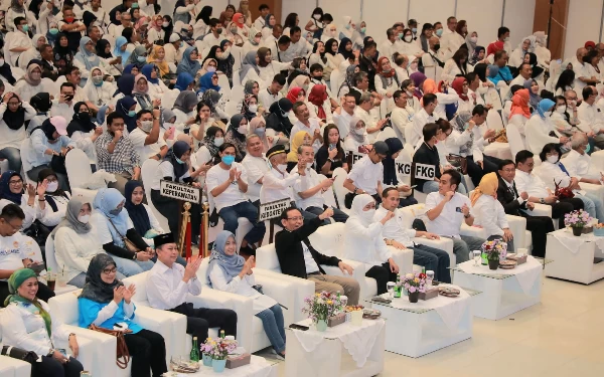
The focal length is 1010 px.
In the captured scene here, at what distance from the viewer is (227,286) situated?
764cm

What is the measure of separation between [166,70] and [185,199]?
6124 mm

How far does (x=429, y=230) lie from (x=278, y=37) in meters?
8.20

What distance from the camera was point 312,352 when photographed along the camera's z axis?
7.10 m

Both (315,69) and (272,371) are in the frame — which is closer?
(272,371)

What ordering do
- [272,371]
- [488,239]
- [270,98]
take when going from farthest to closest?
1. [270,98]
2. [488,239]
3. [272,371]

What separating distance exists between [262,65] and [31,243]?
25.0ft

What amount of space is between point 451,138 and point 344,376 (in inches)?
224

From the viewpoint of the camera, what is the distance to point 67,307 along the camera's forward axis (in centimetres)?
680

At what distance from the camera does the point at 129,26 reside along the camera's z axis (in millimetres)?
15211

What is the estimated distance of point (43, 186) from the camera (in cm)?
865

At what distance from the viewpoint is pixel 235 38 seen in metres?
16.6

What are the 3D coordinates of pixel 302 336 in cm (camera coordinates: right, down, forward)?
(0, 104, 711)

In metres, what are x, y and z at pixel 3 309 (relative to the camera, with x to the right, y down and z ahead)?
(-1.87, 0.76, 6.33)

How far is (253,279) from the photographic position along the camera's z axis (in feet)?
25.4

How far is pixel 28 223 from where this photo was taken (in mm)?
8461

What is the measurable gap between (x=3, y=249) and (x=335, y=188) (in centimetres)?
417

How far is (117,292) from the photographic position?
6746 millimetres

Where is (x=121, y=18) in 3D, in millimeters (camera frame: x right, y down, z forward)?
(-2800, -2636, 15680)

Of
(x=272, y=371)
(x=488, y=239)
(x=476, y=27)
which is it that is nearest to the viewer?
(x=272, y=371)

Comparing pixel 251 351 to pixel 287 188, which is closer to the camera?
pixel 251 351

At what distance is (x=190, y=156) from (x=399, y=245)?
250cm

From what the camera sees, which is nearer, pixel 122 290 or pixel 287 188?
pixel 122 290
